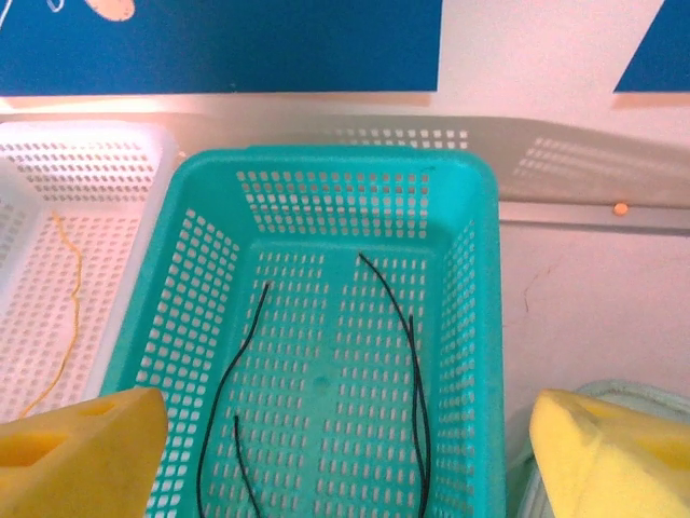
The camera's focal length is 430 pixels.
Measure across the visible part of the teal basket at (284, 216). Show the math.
Real span ≈ 26.3 cm
Opposite edges: (121, 332), (500, 332)
Span in pixels = 500 - 121 = 379 px
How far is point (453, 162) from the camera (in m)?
0.321
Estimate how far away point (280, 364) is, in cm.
38.1
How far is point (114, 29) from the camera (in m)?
0.313
